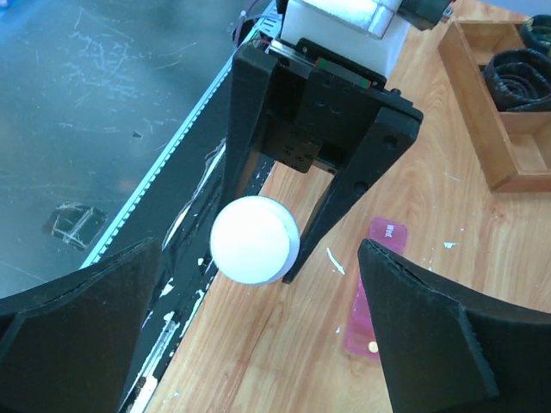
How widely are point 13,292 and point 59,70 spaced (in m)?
0.298

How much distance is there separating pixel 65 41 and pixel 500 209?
62.6cm

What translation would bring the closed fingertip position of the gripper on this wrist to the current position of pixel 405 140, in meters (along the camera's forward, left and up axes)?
(0.010, -0.070, 0.050)

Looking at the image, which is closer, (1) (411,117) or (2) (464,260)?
(1) (411,117)

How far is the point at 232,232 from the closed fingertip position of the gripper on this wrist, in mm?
18

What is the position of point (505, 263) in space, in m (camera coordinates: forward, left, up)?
(0.379, -0.266, -0.068)

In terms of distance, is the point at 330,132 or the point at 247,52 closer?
the point at 247,52

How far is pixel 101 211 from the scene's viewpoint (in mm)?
369

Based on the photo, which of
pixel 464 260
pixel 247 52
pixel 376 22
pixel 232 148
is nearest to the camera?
pixel 376 22

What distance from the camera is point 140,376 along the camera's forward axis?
0.307m

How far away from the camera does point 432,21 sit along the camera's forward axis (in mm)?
119

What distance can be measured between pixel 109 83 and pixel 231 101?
34.7 cm

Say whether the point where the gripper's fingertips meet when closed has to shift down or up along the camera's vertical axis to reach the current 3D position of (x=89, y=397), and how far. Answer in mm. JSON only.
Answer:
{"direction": "down", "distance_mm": 36}

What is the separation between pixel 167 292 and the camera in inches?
13.41

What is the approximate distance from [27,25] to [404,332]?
62.5 cm

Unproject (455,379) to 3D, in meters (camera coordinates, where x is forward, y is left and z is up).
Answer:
(0.074, -0.041, -0.039)

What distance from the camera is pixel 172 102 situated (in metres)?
0.438

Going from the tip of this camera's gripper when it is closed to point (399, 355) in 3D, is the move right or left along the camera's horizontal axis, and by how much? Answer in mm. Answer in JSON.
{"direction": "right", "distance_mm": 47}

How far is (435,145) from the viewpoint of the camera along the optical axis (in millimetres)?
442

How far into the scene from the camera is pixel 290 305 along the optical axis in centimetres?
34.3

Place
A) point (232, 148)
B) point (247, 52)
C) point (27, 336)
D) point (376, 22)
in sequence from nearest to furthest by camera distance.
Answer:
point (27, 336) → point (376, 22) → point (247, 52) → point (232, 148)

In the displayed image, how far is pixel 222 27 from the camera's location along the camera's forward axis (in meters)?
0.506

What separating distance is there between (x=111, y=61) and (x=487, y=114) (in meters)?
0.505

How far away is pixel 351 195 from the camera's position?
188 mm

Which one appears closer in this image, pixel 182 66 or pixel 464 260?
pixel 464 260

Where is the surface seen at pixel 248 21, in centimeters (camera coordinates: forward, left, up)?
(51.6, 3.8, 28.5)

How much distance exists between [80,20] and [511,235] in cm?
65.7
